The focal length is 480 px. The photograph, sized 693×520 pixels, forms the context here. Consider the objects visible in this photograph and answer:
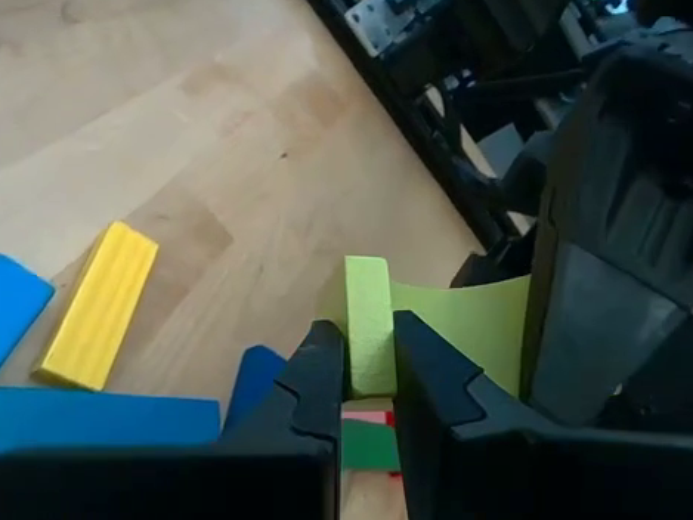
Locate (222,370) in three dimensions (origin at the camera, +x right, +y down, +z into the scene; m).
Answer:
(-0.063, 0.055, 0.235)

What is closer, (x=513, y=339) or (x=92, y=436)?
(x=513, y=339)

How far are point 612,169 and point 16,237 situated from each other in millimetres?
205

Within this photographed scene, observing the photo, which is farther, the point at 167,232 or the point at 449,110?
the point at 449,110

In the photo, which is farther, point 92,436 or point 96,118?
point 96,118

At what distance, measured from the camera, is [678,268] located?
11.1cm

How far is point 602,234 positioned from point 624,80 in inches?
1.35

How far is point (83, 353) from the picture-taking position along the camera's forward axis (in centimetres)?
17.3

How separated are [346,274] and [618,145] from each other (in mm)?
71

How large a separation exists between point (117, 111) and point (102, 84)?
1.6 centimetres

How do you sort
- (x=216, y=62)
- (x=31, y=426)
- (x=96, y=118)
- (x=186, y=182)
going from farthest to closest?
1. (x=216, y=62)
2. (x=186, y=182)
3. (x=96, y=118)
4. (x=31, y=426)

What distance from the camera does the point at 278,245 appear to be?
300mm

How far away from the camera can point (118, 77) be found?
250mm

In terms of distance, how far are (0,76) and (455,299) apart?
218 mm

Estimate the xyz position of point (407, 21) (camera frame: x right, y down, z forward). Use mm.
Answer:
(65, -262, 533)

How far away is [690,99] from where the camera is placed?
10.8 centimetres

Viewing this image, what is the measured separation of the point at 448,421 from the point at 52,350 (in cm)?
15.9

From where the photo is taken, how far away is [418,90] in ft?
1.610

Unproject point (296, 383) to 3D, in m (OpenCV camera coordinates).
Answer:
(-0.008, 0.019, 0.073)

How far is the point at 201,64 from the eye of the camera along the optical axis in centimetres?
30.8

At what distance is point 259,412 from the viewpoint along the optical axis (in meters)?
0.064

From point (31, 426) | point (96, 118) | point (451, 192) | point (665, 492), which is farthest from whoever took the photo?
point (451, 192)

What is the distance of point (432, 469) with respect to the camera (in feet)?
0.210
